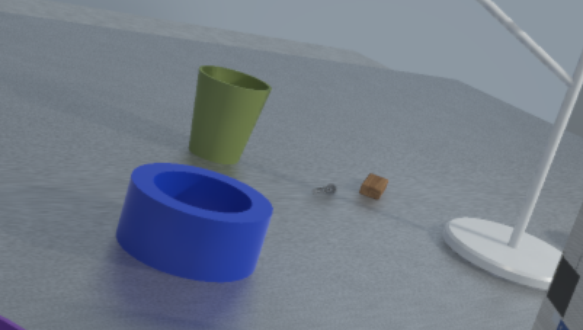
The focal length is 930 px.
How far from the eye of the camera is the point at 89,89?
106.6 centimetres

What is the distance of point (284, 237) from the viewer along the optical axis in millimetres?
804

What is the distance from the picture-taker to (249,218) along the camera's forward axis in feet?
2.240

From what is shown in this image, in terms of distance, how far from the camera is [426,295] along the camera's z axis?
0.772m

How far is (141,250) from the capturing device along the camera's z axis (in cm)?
67.5

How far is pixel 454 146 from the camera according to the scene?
1357 mm
